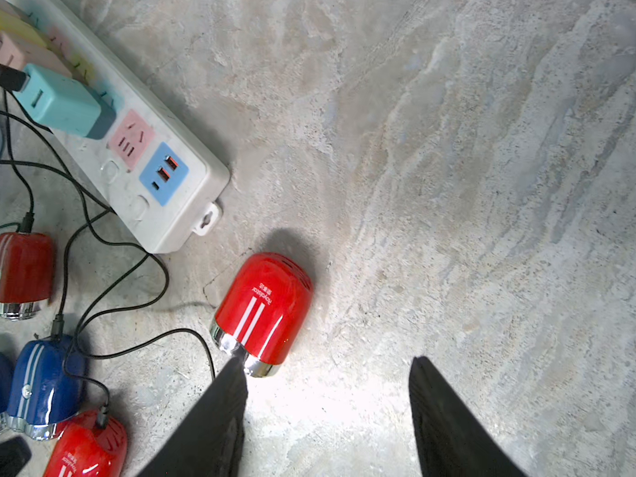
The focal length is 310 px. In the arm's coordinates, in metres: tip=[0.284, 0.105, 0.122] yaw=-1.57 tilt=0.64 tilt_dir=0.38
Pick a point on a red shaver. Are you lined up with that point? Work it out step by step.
Red shaver: at (264, 307)
Going straight down, the gripper lands at: (370, 302)
Error right in the image ≈ -0.063 m
Error up in the image ≈ 0.000 m
Image right, in the arm's axes = (cos(yaw), sin(yaw)) = (cos(-1.57), sin(-1.57)) = (0.001, -1.000)
Image up, in the arm's axes = (-sin(yaw), cos(yaw)) = (1.000, 0.001)
Move = error right × image right + error up × image up = -0.063 × (0.001, -1.000) + 0.000 × (1.000, 0.001) = (0.000, 0.063) m
New position = tip + move = (0.284, 0.105) + (0.000, 0.063) = (0.284, 0.168) m
Length of the move = √(0.000² + 0.063²) = 0.063 m
Lined up (within 0.02 m)? 0.063 ≥ 0.02, so no
